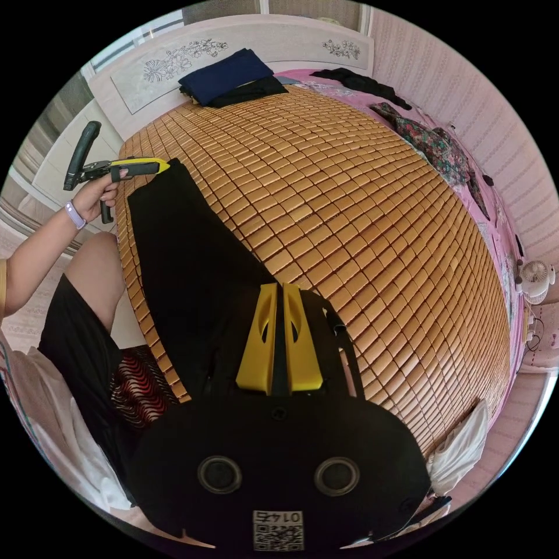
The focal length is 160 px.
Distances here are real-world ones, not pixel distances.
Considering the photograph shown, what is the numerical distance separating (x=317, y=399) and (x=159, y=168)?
491 mm

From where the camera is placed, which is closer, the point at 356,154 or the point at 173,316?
the point at 173,316

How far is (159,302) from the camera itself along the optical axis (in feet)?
0.717

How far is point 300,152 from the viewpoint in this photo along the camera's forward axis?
0.275m

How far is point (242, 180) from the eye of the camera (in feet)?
0.850

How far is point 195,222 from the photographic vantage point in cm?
24.4

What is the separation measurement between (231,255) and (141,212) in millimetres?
255

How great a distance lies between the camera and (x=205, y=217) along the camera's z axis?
245 millimetres

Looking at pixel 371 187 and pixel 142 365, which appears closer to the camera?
pixel 371 187

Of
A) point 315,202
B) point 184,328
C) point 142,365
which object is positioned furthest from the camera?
point 142,365

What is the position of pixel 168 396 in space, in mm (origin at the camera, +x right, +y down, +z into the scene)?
(-328, 328, 345)

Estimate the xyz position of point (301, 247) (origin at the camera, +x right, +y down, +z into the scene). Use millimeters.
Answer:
(31, -54, 235)

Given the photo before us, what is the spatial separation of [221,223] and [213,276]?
0.286 ft

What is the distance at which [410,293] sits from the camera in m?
0.223

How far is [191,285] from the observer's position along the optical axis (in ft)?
0.730

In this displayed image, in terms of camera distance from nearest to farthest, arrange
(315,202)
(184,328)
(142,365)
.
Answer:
(184,328), (315,202), (142,365)

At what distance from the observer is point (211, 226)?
24.1cm

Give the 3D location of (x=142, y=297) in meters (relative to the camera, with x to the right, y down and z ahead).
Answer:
(-0.237, 0.023, 0.223)

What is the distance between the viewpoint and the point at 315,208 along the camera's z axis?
9.81 inches

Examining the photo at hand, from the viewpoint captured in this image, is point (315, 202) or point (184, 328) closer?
point (184, 328)

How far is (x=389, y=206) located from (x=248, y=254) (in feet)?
0.910

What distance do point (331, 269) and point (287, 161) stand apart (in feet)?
0.765

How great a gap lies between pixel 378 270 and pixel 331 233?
0.096 meters
